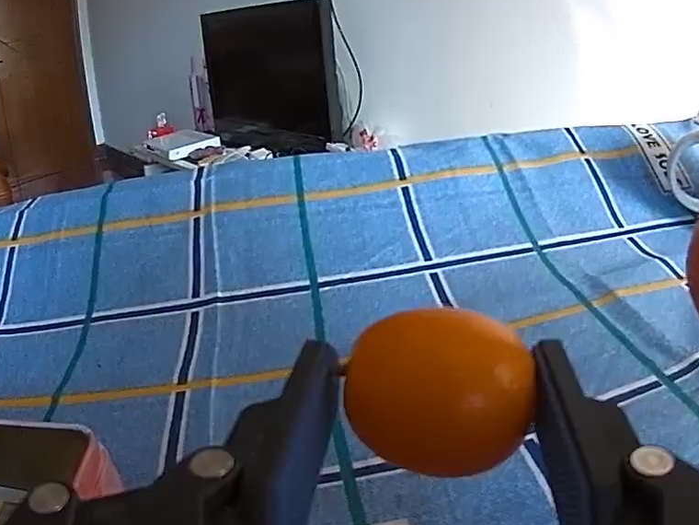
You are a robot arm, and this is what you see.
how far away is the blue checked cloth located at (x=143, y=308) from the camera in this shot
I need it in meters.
0.329

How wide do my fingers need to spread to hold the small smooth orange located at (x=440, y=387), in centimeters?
3.6

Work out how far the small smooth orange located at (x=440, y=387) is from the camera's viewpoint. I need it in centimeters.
10.0

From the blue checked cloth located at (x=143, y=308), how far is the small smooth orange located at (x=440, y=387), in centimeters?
29.8

